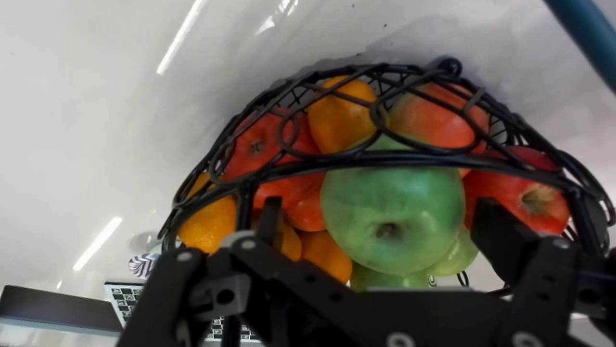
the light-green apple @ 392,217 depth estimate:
15.5 centimetres
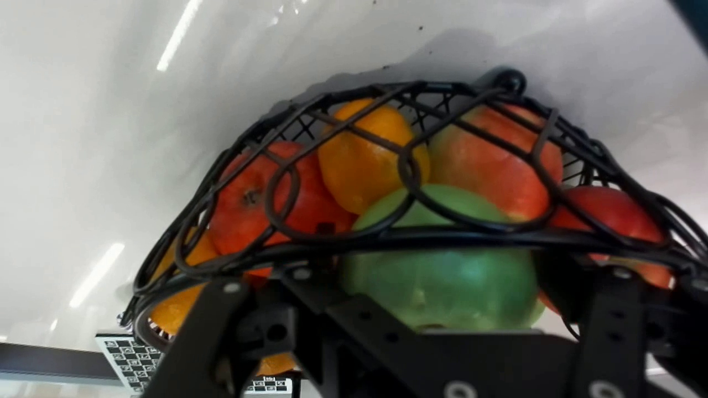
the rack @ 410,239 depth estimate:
11.8 centimetres
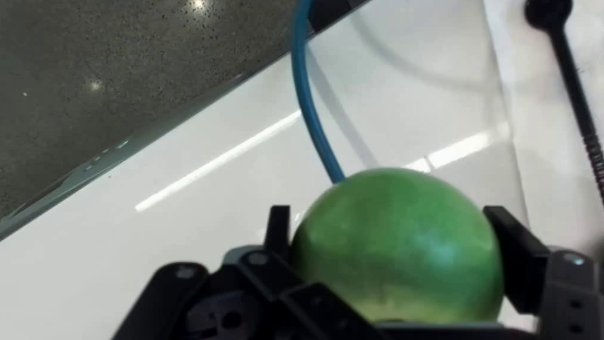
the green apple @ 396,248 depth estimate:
12.4 centimetres
